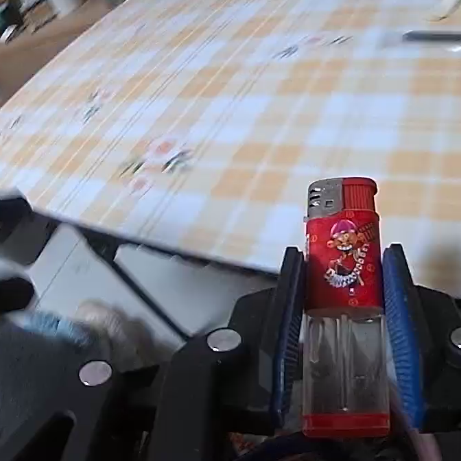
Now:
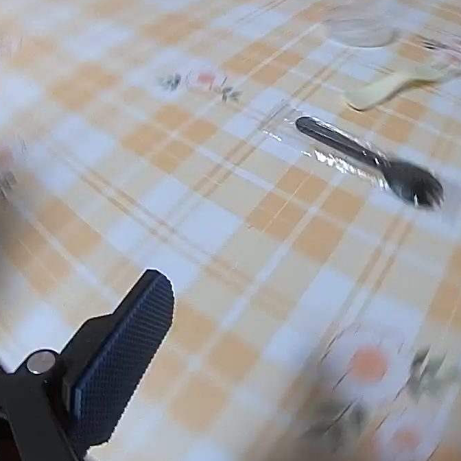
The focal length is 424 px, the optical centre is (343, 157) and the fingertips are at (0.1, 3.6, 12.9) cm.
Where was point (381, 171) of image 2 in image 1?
out of view
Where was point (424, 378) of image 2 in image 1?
out of view
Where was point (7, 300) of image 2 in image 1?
[238, 222]
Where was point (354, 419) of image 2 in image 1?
out of view
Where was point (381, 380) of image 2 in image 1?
out of view
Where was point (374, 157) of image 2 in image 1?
out of view
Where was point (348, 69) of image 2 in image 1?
[415, 2]
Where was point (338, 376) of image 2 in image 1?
out of view
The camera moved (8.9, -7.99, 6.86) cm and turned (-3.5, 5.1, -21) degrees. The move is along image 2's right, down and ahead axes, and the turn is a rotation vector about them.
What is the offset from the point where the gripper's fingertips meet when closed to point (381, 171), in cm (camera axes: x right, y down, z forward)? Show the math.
Same point in image 1: out of view, so can't triangulate
Depth ≈ 25.7 cm
Right of the camera = (x - centre x) · depth / focal length = (381 - 343) · 25.7 / 424 = 2.3 cm
Down from the camera = (y - centre y) · depth / focal length = (171 - 157) · 25.7 / 424 = 0.8 cm
Offset = (right, down, depth) - fingertips = (2.3, 0.8, 25.7) - (0.1, 3.6, 12.9) = (2.2, -2.8, 12.8) cm
Would closing now pinch that exact spot? no
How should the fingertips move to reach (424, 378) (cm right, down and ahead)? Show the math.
Same point in image 1: out of view, so can't triangulate
Depth ≈ 17.0 cm
Right of the camera ≈ 3.7 cm
Down from the camera ≈ 10.0 cm
Offset = (right, down, depth) - fingertips = (3.7, 10.0, 17.0) - (0.1, 3.6, 12.9) = (3.6, 6.4, 4.1) cm
Would closing now pinch that exact spot? no
